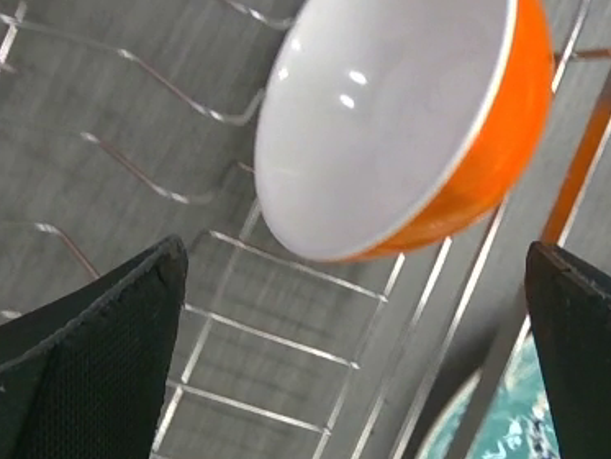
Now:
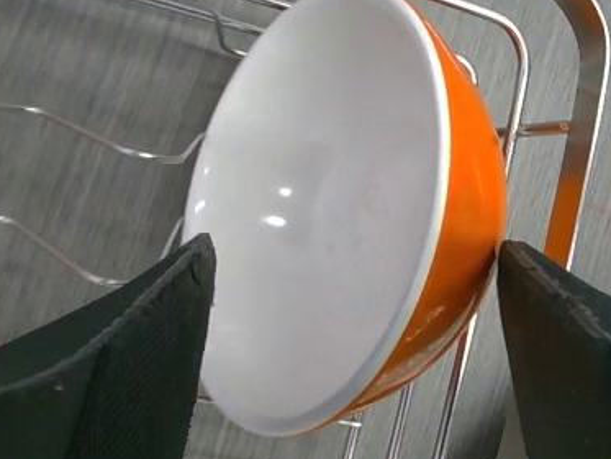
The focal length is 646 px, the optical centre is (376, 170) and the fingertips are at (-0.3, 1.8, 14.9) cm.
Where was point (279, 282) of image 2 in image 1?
[342, 148]
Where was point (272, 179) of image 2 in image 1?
[349, 64]
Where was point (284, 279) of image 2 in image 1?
[346, 149]
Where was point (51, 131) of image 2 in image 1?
[160, 2]
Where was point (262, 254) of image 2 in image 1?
[332, 125]
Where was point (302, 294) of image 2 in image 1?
[361, 158]
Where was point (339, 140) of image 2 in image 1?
[413, 40]
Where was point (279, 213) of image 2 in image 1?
[350, 94]
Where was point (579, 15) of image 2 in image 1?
out of view
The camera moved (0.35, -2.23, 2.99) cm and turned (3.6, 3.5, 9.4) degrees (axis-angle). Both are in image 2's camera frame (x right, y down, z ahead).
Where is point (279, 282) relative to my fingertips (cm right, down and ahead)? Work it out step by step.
In image 1: (342, 148)
Lens distortion: small
With the camera's turn undone = (342, 148) rotated by (-3.6, -3.5, -9.4) degrees = (303, 198)
Disparity in y = 198 - 282 = -84 px
Pixels from centre = 198 - 170 = 28 px
Depth = (focal length * move down - pixels from centre * move ahead) / disparity = (646 * (-2.23) - 28 * 2.99) / (-84) = (-1440.58 - 83.72) / (-84) = -1524.3 / (-84) = 18.1 cm
Right of the camera = (x - centre x) * depth / focal length = (279 - 376) * 18.1 / 646 = -2.7 cm
Down from the camera = (y - centre y) * depth / focal length = (282 - 170) * 18.1 / 646 = 3.1 cm
From the fingertips = (right, down, depth) - fingertips = (-2.7, 3.1, 18.1) - (-0.3, 1.8, 14.9) = (-2.4, 1.3, 3.2) cm
Between the fingers? no
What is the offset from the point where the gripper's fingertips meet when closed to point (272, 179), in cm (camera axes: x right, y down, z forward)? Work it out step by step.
In image 1: (349, 64)
Lens distortion: small
With the camera's turn undone = (349, 64) rotated by (-3.6, -3.5, -9.4) degrees = (296, 114)
Disparity in y = 114 - 179 = -65 px
Pixels from centre = 114 - 170 = -56 px
Depth = (focal length * move down - pixels from centre * move ahead) / disparity = (646 * (-2.23) - (-56) * 2.99) / (-65) = (-1440.58 - (-167.44)) / (-65) = -1273.14 / (-65) = 19.6 cm
Right of the camera = (x - centre x) * depth / focal length = (272 - 376) * 19.6 / 646 = -3.2 cm
Down from the camera = (y - centre y) * depth / focal length = (179 - 170) * 19.6 / 646 = 0.3 cm
From the fingertips = (right, down, depth) - fingertips = (-3.2, 0.3, 19.6) - (-0.3, 1.8, 14.9) = (-2.9, -1.5, 4.7) cm
Between the fingers? no
